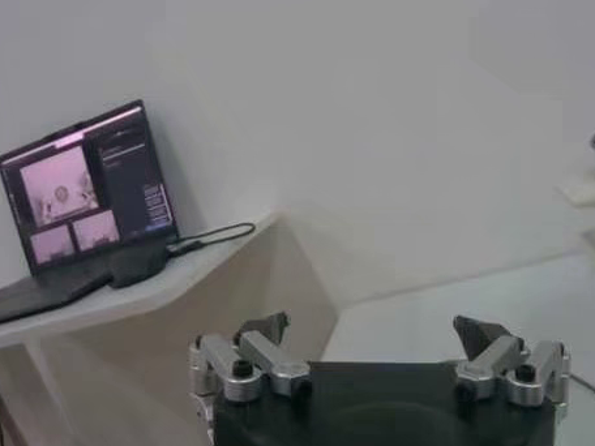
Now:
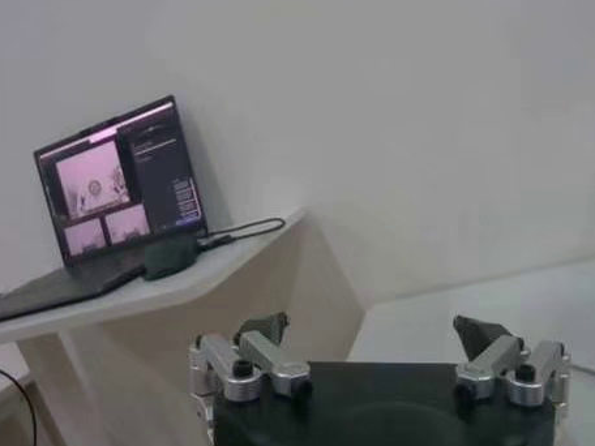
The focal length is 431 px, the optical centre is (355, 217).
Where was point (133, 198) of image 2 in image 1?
[102, 204]
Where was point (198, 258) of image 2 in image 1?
[167, 265]
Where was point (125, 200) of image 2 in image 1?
[94, 206]
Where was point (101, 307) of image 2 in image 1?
[66, 317]
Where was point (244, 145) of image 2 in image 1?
[215, 149]
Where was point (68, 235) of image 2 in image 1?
[34, 243]
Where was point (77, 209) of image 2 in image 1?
[43, 216]
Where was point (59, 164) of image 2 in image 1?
[23, 170]
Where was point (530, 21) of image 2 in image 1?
[495, 27]
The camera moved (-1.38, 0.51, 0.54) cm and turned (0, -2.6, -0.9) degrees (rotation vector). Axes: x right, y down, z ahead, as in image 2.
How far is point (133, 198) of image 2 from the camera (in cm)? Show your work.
Match in image 1: (102, 204)
Lens distortion: small
Without the rotation = (102, 204) rotated by (0, 2.6, 0.9) degrees = (128, 201)
Shift in x = 128 - 133 = -5 px, too small to triangulate
Depth by eye ≈ 81.1 cm
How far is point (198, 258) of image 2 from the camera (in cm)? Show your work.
Match in image 1: (167, 265)
Lens distortion: small
Without the rotation = (167, 265) rotated by (0, 2.6, 0.9) degrees = (189, 261)
Shift in x = 189 - 198 = -9 px, too small to triangulate
Depth by eye ≈ 59.0 cm
